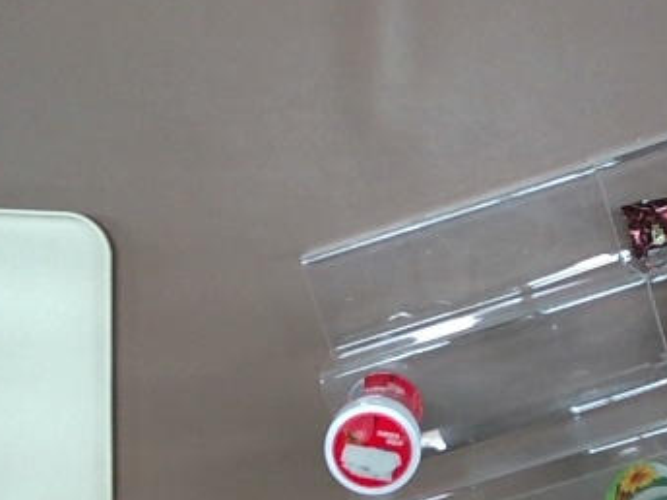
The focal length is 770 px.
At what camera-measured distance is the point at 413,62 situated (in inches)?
22.67

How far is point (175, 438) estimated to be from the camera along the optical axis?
0.628 m

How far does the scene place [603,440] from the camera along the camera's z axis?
0.496 m

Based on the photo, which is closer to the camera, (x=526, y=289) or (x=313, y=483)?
(x=526, y=289)

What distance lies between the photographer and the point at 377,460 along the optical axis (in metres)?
0.421

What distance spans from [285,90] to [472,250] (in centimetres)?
18.5

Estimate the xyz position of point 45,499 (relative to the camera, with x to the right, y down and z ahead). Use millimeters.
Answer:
(-226, 199, 650)

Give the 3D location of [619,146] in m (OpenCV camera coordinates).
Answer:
(0.212, -0.078, 0.551)

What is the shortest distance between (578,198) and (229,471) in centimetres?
34.6

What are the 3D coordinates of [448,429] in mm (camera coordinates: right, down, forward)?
(88, 138, 583)

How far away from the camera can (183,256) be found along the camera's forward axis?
0.617 metres

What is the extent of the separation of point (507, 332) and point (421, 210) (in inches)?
4.44

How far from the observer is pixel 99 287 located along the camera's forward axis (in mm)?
628

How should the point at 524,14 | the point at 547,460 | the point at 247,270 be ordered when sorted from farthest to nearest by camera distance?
the point at 247,270, the point at 524,14, the point at 547,460

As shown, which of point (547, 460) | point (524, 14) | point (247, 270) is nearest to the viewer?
point (547, 460)

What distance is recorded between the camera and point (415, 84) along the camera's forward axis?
1.891ft

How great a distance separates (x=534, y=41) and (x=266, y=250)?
25.6 cm

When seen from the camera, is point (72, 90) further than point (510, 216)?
Yes

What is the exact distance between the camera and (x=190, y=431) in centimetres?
62.5

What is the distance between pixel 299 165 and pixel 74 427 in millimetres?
273

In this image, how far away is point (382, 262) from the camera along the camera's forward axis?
58.6cm

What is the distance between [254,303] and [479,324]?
175 mm

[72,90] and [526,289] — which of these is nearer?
[526,289]
